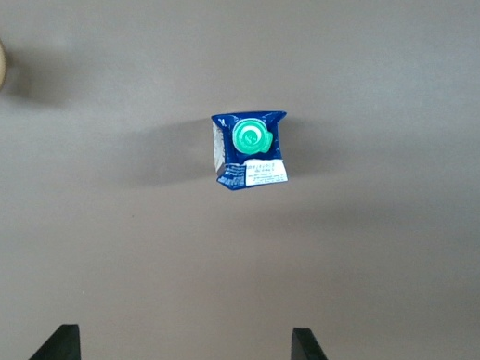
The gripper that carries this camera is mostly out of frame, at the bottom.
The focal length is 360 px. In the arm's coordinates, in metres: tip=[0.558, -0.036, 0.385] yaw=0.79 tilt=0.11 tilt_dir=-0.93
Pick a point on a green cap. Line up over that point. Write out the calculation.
Green cap: pixel (252, 138)
Where the gripper would land: (206, 201)
Gap right in the image ≈ 0.051 m
Gap up in the image ≈ 0.092 m
Image right, in the arm's axes = (cos(yaw), sin(yaw)) = (cos(0.79), sin(0.79)) = (0.704, 0.710)
Image up, in the arm's axes = (-sin(yaw), cos(yaw)) = (-0.710, 0.704)
Move = gap right * image right + gap up * image up = 0.051 * (0.704, 0.710) + 0.092 * (-0.710, 0.704) = (-0.029, 0.101) m
Goal = tip + move = (0.558, -0.036) + (-0.029, 0.101) = (0.529, 0.065) m
Length of the move = sqrt((-0.029)^2 + 0.101^2) = 0.105 m
Lined up already (within 0.02 m)? 0.105 >= 0.02, so no
